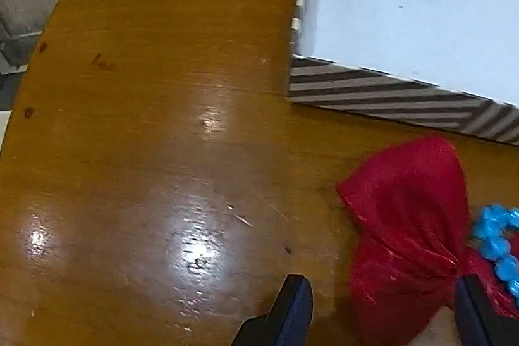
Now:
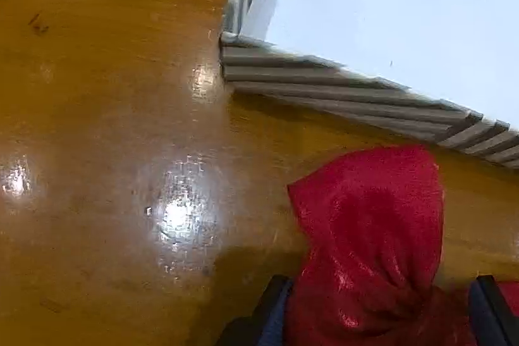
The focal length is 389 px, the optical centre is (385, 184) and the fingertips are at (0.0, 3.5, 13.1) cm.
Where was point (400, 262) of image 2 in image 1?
[437, 232]
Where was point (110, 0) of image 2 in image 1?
[166, 39]
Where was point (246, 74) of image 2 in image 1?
[308, 88]
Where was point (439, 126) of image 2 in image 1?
[461, 115]
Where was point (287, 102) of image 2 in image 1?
[336, 109]
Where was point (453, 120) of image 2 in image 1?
[472, 108]
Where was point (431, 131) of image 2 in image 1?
[455, 119]
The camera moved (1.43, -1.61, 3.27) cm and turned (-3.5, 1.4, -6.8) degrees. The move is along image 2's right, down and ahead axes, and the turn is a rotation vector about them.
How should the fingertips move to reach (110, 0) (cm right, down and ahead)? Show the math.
Same point in image 1: (166, 39)
Lens distortion: too large to triangulate
Depth: about 12.0 cm
Right of the camera: about -11.6 cm
Down from the camera: about -7.8 cm
Offset = (right, down, depth) - fingertips = (-11.6, -7.8, 12.0) - (0.0, 3.5, 13.1) = (-11.6, -11.3, -1.1) cm
If I closed now, would that point be between the fingertips? no
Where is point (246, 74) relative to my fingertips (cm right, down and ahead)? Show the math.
Same point in image 1: (308, 88)
Lens distortion: too large to triangulate
Depth: about 11.3 cm
Right of the camera: about -4.4 cm
Down from the camera: about -3.5 cm
Offset = (right, down, depth) - fingertips = (-4.4, -3.5, 11.3) - (0.0, 3.5, 13.1) = (-4.4, -7.0, -1.8) cm
If I closed now, would that point be between the fingertips? no
